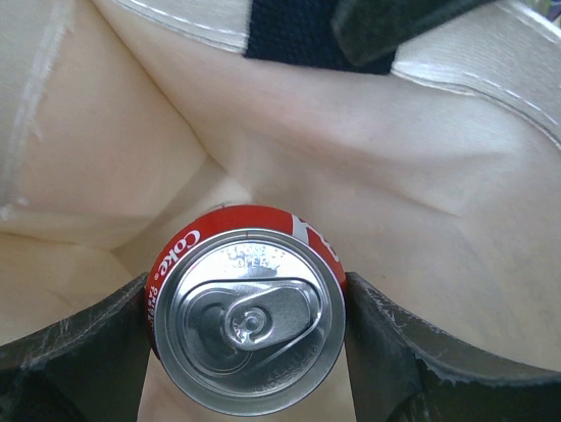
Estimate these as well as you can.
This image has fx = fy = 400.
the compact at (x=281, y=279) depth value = not in view
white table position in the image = not in frame
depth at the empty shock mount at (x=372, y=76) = not in this picture
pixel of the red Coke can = (x=246, y=320)
